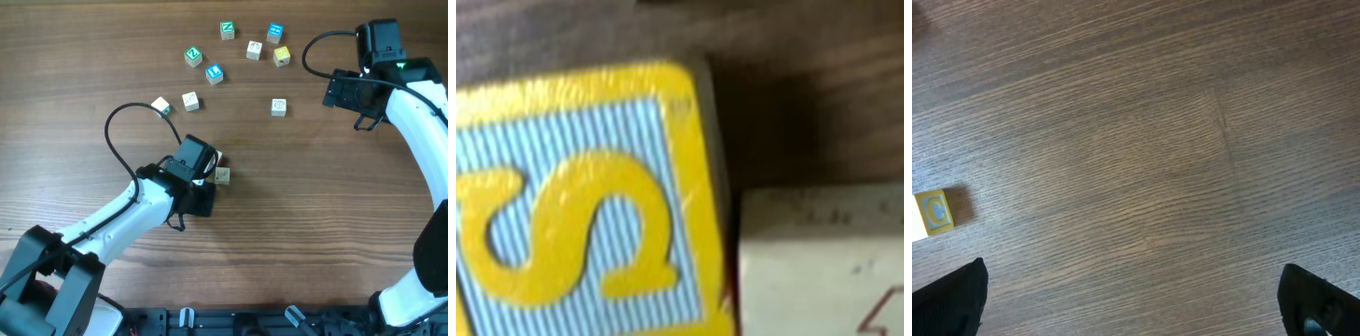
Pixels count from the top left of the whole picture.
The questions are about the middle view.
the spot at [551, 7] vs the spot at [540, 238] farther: the spot at [551, 7]
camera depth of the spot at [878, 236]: 72 mm
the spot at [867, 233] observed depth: 73 mm
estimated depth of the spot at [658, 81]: 69 mm
